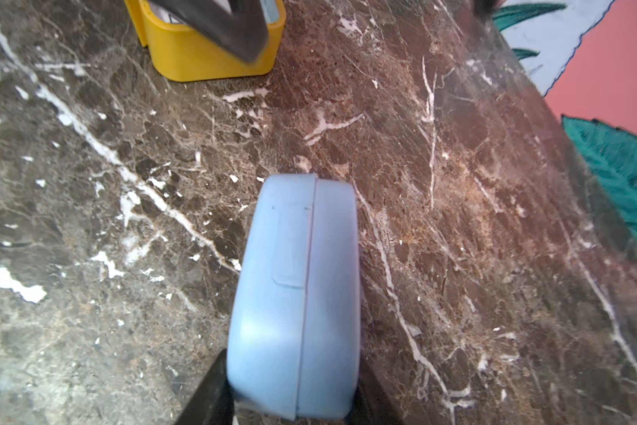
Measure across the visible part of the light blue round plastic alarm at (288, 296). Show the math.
Real size ~ 3.9 cm
Edges: (235, 295), (359, 299)
Apparent size = sqrt((359 - 235)**2 + (299 - 295)**2) = 124 px
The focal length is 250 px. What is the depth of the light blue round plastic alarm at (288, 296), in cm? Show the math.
Distance = focal length * real size / apparent size = 250 * 3.9 / 124 = 7.9 cm
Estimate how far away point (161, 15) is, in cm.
15.4
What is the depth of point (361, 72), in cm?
25.1
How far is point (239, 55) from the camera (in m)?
0.095
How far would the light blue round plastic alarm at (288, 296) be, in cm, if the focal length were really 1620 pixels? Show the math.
Distance = focal length * real size / apparent size = 1620 * 3.9 / 124 = 51.0 cm
